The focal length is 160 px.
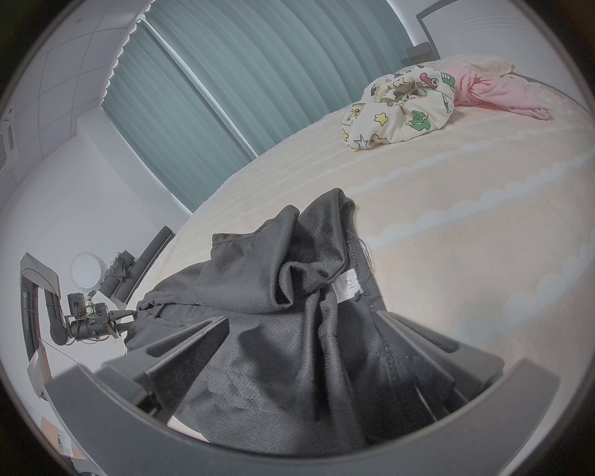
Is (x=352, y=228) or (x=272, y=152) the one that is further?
(x=272, y=152)

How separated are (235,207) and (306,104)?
1339 mm

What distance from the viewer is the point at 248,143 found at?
145.5 centimetres

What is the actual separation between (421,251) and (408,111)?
9.68 inches

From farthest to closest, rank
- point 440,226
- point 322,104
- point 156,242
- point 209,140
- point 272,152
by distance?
point 156,242, point 209,140, point 322,104, point 272,152, point 440,226

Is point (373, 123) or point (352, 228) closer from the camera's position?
point (352, 228)

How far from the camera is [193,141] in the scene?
145.7 centimetres

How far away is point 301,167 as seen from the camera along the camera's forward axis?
1.098ft

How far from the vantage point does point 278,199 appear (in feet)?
0.91

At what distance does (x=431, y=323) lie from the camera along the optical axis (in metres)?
0.06

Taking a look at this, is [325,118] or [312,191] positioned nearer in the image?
[312,191]

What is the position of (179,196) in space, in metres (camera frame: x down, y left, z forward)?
(-0.630, 1.769, 2.044)

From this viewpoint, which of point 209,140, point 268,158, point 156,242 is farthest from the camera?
point 156,242

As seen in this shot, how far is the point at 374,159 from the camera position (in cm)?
19.1

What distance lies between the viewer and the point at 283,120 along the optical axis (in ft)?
4.18

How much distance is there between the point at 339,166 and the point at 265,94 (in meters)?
1.51

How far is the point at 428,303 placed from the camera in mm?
67

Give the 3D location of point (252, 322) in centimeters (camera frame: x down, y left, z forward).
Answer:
(6.4, 3.3, 11.0)

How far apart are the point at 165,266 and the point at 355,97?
5.717ft

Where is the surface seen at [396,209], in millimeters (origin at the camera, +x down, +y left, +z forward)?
(-24, -83, 121)

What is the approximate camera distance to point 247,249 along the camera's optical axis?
0.17m

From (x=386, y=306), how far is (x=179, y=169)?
8.113ft

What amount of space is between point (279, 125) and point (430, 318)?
167.8 centimetres
